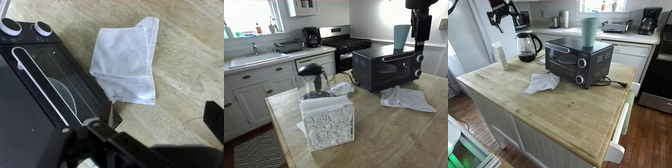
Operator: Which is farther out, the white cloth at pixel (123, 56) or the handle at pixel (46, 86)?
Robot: The white cloth.
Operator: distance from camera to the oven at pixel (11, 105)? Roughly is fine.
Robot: 0.36 meters.
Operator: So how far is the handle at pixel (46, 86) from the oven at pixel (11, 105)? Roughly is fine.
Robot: 0.10 meters.
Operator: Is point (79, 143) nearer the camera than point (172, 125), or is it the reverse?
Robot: Point (79, 143).
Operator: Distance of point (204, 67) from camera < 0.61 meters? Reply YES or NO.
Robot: YES.
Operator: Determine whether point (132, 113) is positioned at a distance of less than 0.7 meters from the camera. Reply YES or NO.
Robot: YES.
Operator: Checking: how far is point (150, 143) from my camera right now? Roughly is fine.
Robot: 0.48 meters.
